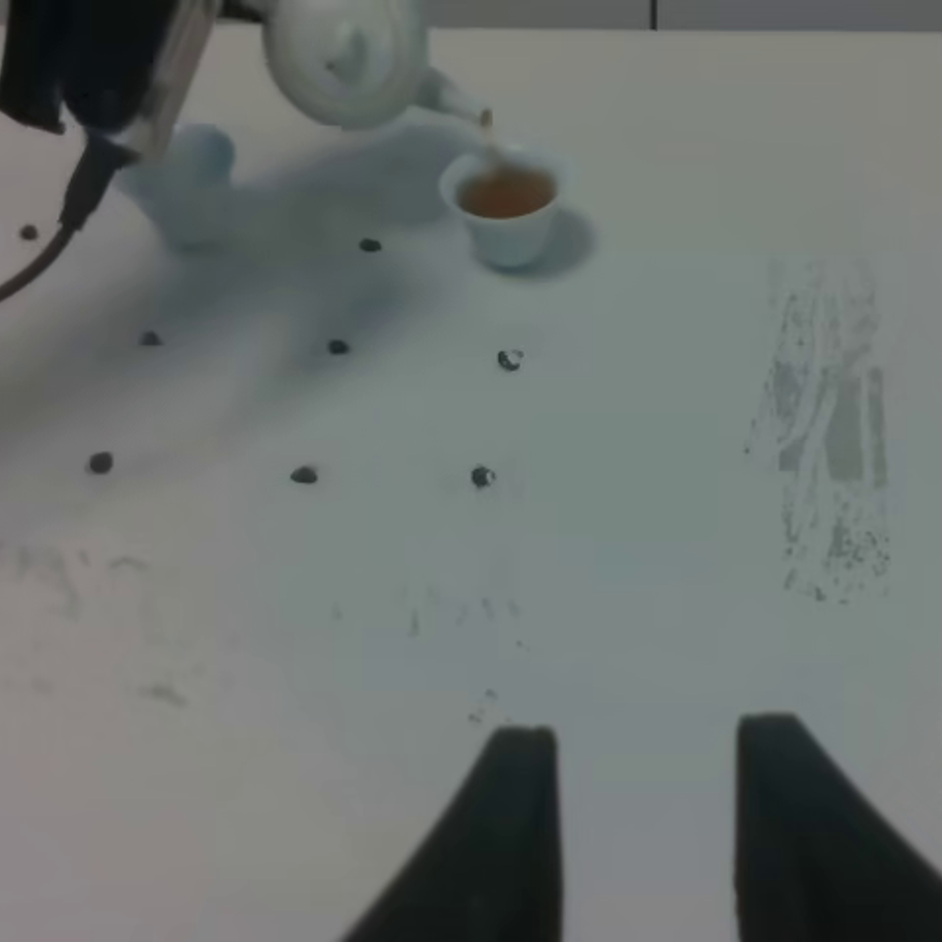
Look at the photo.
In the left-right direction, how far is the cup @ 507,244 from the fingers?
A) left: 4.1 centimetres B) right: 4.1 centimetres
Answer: A) left: 4.1 centimetres
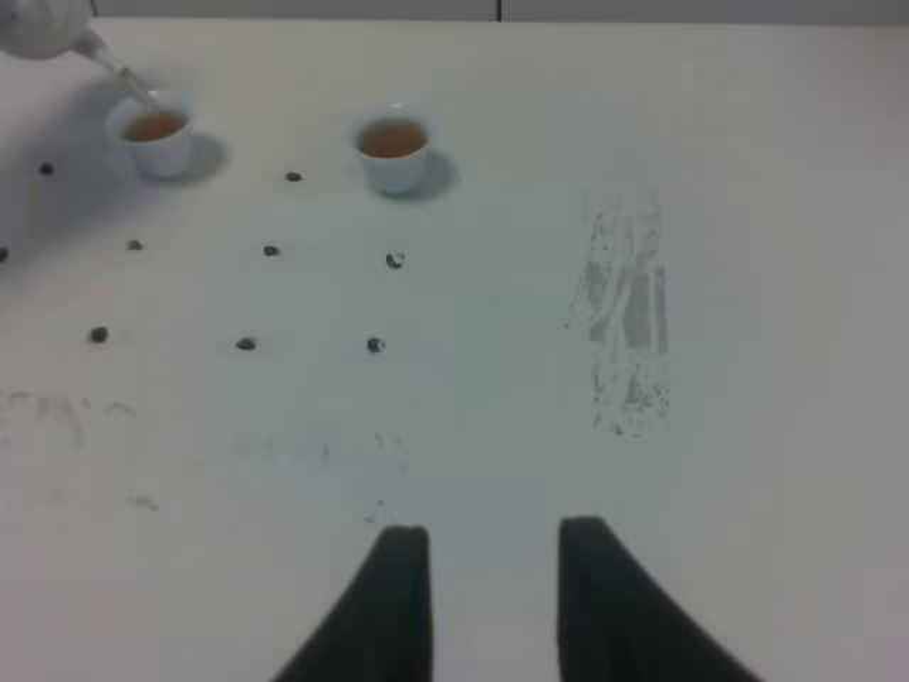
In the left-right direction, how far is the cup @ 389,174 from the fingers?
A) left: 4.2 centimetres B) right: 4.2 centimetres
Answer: A) left: 4.2 centimetres
